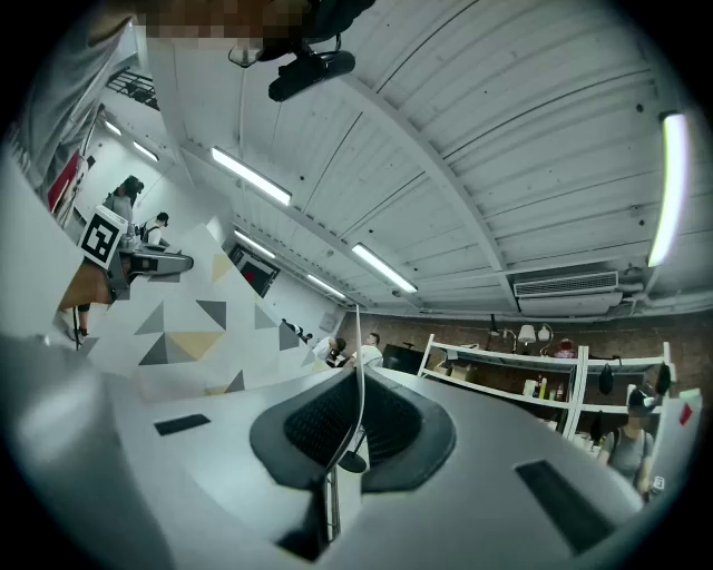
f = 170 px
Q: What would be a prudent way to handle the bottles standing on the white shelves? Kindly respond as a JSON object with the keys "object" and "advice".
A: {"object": "bottles on the white shelves", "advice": "Grasp one bottle at a time around its body with moderate force, keep it upright, and lift it clear of its neighbours before withdrawing it from the shelf."}
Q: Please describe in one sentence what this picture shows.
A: The picture is a wide-angle, tilted view of a bright indoor workspace with a white ribbed ceiling, strip lights, white shelves holding assorted items, a wall decorated with triangles, and several people in the background.
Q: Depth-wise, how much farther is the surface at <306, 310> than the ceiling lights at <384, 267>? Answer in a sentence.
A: It's 3.27m farther away.
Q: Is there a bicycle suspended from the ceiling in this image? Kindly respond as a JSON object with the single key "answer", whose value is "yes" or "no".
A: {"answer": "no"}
